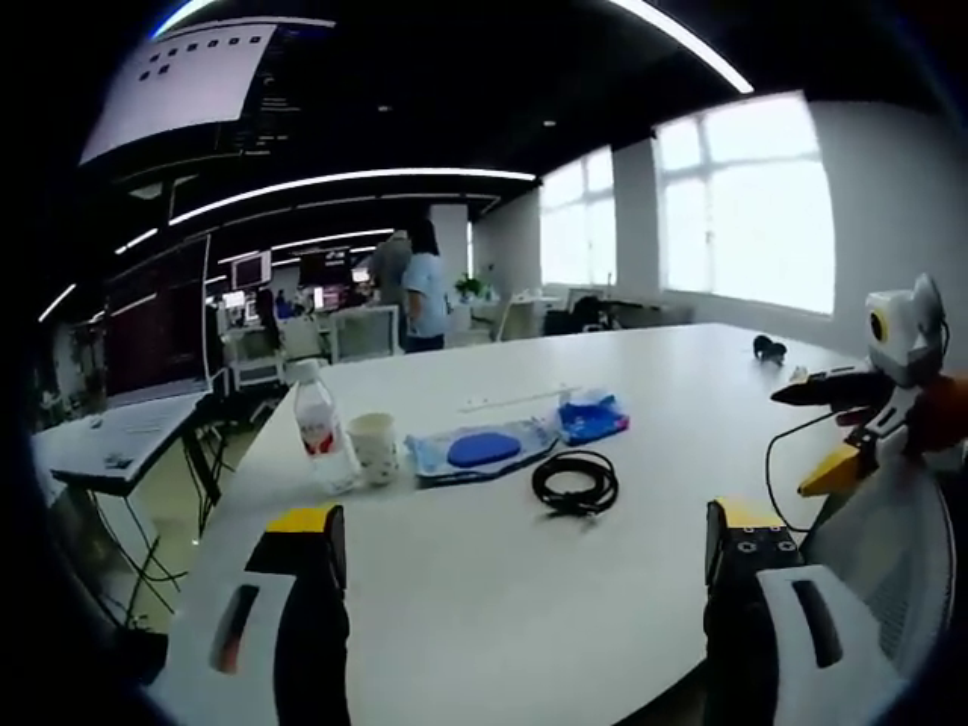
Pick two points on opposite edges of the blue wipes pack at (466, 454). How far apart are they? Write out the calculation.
True span ≈ 20.4 cm
Opposite edges: (414, 462), (555, 443)
Span in the image = sqrt((555 - 414)^2 + (462 - 443)^2) = 142 px
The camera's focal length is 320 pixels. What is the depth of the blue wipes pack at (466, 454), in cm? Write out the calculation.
Depth = focal length * true span / span in the image = 320 * 20.4 / 142 = 46.0 cm
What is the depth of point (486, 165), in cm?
394.9
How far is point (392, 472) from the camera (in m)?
0.392
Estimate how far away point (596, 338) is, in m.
1.327
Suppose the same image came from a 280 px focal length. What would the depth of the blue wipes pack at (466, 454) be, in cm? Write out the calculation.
Depth = focal length * true span / span in the image = 280 * 20.4 / 142 = 40.2 cm
